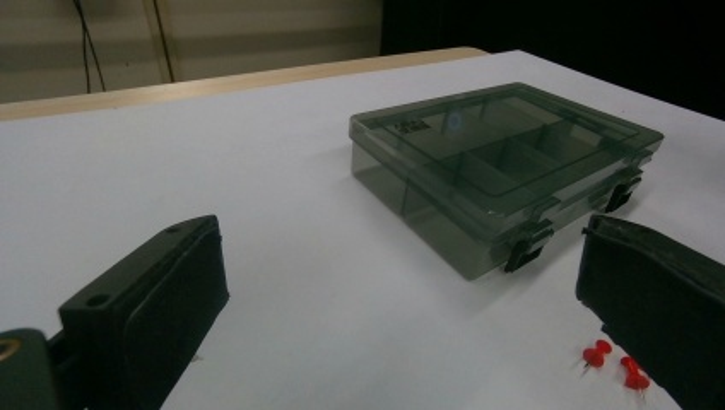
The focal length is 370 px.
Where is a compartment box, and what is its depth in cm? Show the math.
Location: (505, 161)
Opposite edges: (383, 202), (655, 149)
Size in pixels = √((655 - 383)² + (202 - 149)²) = 277 px
True size ≈ 20.6 cm
Distance = focal length · true size / size in pixels = 370 · 20.6 / 277 = 27.5 cm
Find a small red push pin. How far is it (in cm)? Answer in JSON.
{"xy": [592, 354], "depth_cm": 17.5}
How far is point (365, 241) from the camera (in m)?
0.23
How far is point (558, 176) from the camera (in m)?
0.22
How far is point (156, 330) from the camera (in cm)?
6.4
